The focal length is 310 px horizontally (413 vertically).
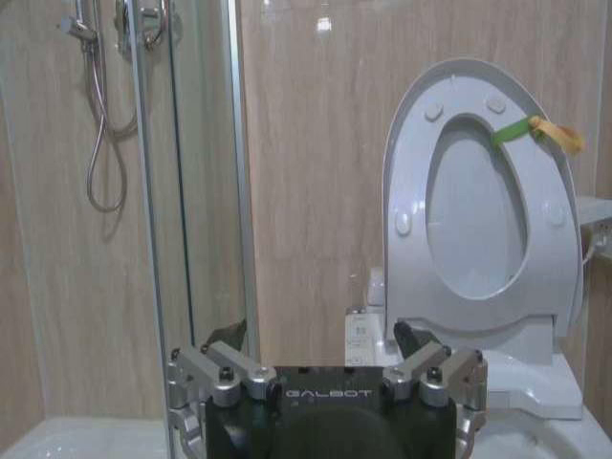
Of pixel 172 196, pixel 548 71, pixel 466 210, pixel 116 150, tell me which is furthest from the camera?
pixel 116 150

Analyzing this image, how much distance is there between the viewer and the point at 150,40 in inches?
24.56

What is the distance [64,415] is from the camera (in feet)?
3.821

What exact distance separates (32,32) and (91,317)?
76.5 centimetres

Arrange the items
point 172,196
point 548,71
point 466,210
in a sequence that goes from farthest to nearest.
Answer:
point 548,71 > point 466,210 > point 172,196

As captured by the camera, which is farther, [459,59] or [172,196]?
[459,59]

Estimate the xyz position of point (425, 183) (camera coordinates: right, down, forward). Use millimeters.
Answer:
(256, -85, 678)

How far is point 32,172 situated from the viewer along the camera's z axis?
1099mm

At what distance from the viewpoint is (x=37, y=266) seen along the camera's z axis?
112.2cm

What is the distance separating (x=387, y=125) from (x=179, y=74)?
2.023 ft

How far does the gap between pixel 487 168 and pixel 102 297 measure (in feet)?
4.083

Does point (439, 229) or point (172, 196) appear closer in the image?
point (172, 196)

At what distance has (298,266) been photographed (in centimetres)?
104.5

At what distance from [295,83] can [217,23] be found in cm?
26.4

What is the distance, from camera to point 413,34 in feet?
3.115

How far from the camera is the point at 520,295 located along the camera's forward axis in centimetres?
62.5

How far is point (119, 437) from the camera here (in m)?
1.095

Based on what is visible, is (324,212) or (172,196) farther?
(324,212)

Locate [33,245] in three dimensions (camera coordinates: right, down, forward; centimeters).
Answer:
(-98.8, 2.8, 111.7)

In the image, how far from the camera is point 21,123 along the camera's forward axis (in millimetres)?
1092

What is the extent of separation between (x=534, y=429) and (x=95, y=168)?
1351mm

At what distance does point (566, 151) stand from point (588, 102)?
458 mm

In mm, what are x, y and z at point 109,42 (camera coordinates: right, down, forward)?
(-660, -480, 1028)
